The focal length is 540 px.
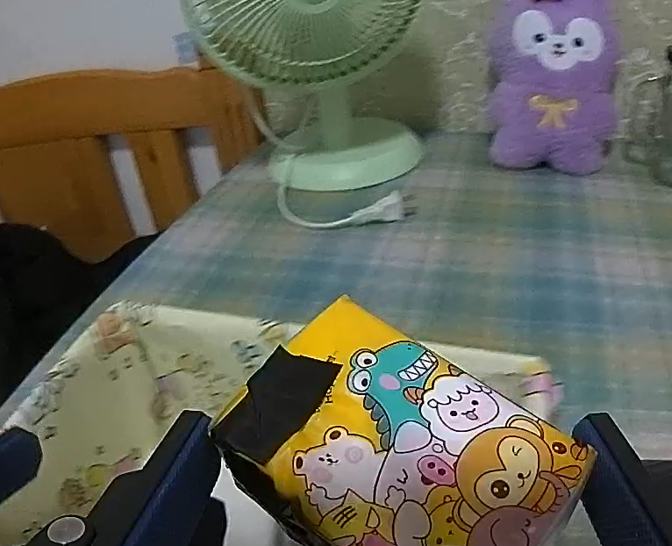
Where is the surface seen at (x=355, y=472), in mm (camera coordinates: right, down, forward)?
(3, 38, 99)

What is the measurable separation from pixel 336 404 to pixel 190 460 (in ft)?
0.106

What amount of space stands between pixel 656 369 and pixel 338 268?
0.802ft

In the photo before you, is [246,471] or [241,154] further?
[241,154]

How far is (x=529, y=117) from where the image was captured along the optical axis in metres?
0.493

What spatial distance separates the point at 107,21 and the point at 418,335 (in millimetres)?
665

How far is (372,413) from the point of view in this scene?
0.107 m

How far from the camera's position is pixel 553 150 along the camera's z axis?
0.500 m

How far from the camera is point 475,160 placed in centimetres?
55.8

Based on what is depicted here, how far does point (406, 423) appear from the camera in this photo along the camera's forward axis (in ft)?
0.340

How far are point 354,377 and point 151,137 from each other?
73.5 centimetres

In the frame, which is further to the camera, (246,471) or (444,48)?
(444,48)

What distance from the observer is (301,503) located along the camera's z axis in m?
0.097

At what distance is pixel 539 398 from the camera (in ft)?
0.546

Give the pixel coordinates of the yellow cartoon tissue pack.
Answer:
[427, 482]

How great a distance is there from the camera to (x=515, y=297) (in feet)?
1.188

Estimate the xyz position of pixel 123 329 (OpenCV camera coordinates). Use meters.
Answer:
(-0.100, 0.026, 0.239)

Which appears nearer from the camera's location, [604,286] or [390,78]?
[604,286]
